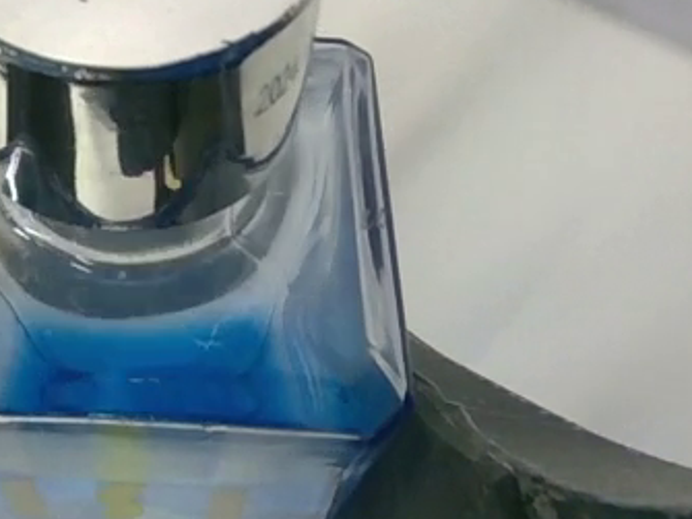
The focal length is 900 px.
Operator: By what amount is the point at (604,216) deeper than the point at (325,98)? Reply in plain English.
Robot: How much farther the point at (604,216) is than the point at (325,98) from the camera: 11.5 inches.
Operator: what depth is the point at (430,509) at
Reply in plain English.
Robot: The scene depth at the point at (430,509) is 3.8 inches.
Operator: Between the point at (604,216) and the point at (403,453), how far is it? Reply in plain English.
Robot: The estimated distance from the point at (604,216) to the point at (403,453) is 12.6 inches.
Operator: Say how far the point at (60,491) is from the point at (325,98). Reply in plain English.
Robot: Going straight from the point at (60,491) to the point at (325,98) covers 2.3 inches.
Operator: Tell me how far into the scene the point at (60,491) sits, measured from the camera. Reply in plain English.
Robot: The range from the camera to the point at (60,491) is 4.1 inches.
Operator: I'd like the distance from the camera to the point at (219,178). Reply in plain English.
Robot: Along the camera's viewing axis, the point at (219,178) is 3.4 inches out.
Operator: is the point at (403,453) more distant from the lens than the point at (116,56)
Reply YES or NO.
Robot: YES.
